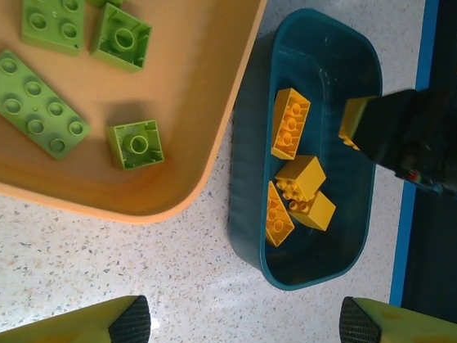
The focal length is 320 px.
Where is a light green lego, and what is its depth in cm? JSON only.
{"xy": [10, 88], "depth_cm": 18.8}
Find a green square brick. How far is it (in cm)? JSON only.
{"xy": [52, 22], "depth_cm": 19.0}
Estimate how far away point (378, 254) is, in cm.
51.5
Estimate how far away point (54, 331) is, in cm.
6.9
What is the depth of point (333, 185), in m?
0.38
